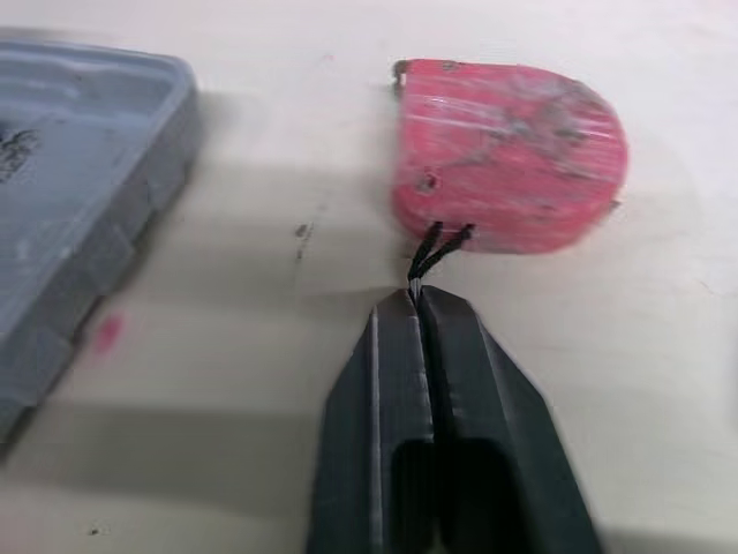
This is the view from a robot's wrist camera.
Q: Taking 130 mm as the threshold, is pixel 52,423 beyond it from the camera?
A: No
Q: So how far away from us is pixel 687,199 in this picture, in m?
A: 0.124 m
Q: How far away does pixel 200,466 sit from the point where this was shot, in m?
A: 0.085 m
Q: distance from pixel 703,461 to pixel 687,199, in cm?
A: 7.3 cm
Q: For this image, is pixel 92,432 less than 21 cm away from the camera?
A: Yes
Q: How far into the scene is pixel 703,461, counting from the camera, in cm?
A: 8.6 cm
